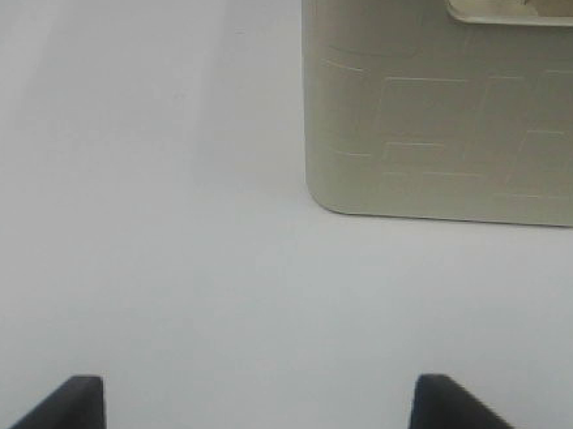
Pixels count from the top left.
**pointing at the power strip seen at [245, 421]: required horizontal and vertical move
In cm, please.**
power strip not found

**Do you see a beige bin anywhere?**
yes

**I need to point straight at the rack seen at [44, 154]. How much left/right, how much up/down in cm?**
rack not visible

